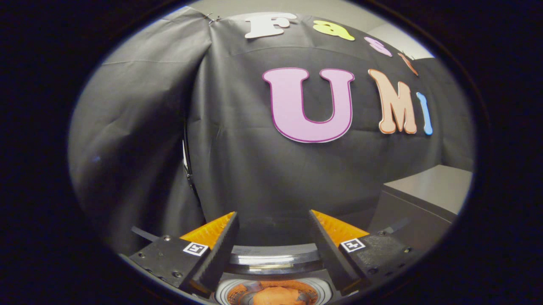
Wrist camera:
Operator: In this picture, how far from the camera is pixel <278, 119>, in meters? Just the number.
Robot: 0.333
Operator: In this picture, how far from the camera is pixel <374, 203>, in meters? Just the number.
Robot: 0.345
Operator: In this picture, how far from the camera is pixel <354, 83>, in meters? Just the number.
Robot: 0.299
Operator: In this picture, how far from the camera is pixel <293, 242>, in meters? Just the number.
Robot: 0.365
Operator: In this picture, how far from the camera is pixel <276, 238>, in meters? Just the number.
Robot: 0.364
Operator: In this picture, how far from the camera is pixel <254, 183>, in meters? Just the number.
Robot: 0.347
